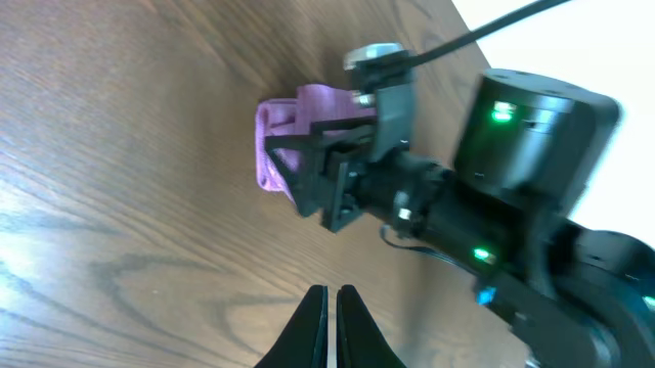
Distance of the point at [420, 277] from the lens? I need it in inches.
21.9 in
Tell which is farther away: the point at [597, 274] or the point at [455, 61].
The point at [455, 61]
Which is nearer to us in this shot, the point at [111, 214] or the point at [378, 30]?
The point at [111, 214]
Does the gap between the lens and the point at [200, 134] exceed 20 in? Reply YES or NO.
NO
